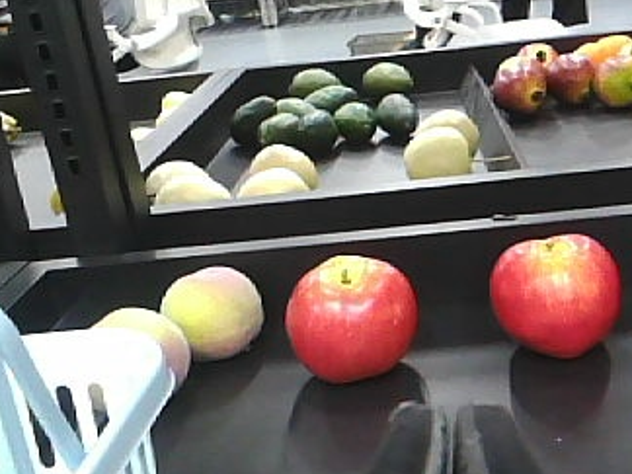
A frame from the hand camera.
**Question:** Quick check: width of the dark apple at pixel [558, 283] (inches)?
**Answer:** Approximately 3.8 inches.

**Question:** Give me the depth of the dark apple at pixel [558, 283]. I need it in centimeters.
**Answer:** 68.8 centimeters or so.

